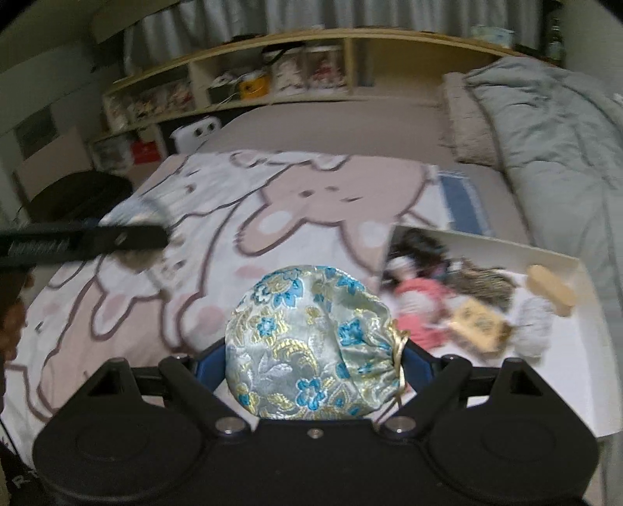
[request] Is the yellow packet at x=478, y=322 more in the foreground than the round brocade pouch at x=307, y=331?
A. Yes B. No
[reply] B.
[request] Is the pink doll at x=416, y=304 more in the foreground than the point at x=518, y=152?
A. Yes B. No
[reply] A.
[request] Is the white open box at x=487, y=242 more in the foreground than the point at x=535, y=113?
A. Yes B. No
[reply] A.
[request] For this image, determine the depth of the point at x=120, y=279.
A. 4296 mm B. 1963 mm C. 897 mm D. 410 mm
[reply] D.
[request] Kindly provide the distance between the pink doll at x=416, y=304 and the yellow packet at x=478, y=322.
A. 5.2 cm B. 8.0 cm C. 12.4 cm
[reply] B.
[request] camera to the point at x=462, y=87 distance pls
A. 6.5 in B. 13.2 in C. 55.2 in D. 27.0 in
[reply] D.
